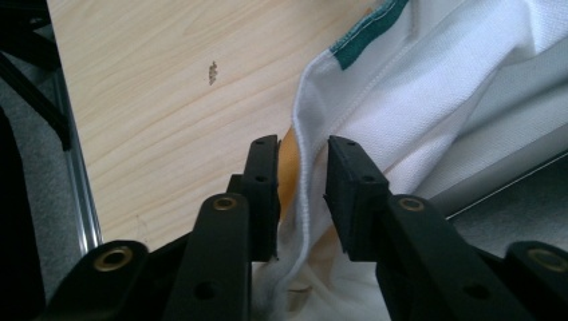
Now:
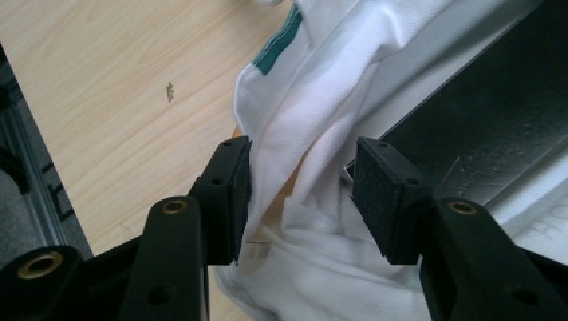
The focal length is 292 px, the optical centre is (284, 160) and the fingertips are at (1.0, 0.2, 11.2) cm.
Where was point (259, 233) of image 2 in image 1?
[301, 274]
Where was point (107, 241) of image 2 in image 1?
[120, 233]
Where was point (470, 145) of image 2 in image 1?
out of view
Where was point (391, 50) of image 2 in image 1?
[524, 55]
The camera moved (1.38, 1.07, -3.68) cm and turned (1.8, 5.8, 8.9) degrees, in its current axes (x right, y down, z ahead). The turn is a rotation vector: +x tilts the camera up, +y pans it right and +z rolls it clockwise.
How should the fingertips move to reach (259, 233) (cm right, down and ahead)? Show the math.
Same point in image 1: (301, 274)
Lens distortion: small
Corrected for the turn = (301, 274) rotated by (-1.8, -5.8, -8.9) degrees = (290, 282)
Shift in y = 282 - 233 = 49 px
Pixels from centre = 282 - 160 = 122 px
Depth = (focal length * move down - pixels from centre * move ahead) / shift = (292 * 1.07 - 122 * (-3.68)) / 49 = (312.44 - (-448.96)) / 49 = 761.4 / 49 = 15.5 cm
Right of the camera = (x - centre x) * depth / focal length = (259 - 284) * 15.5 / 292 = -1.3 cm
Down from the camera = (y - centre y) * depth / focal length = (233 - 160) * 15.5 / 292 = 3.9 cm
Offset = (right, down, depth) - fingertips = (-1.3, 3.9, 15.5) - (1.0, 0.2, 11.2) = (-2.3, 3.7, 4.3) cm
Would the fingertips close on that exact spot? no
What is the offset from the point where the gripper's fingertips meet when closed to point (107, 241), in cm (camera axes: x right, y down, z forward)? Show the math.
Same point in image 1: (120, 233)
Lens distortion: small
Corrected for the turn = (120, 233) rotated by (-1.8, -5.8, -8.9) degrees = (92, 277)
Shift in y = 277 - 241 = 36 px
Pixels from centre = 277 - 160 = 117 px
Depth = (focal length * move down - pixels from centre * move ahead) / shift = (292 * 1.07 - 117 * (-3.68)) / 36 = (312.44 - (-430.56)) / 36 = 743 / 36 = 20.6 cm
Right of the camera = (x - centre x) * depth / focal length = (107 - 284) * 20.6 / 292 = -12.5 cm
Down from the camera = (y - centre y) * depth / focal length = (241 - 160) * 20.6 / 292 = 5.7 cm
Offset = (right, down, depth) - fingertips = (-12.5, 5.7, 20.6) - (1.0, 0.2, 11.2) = (-13.5, 5.5, 9.4) cm
Would the fingertips close on that exact spot? no
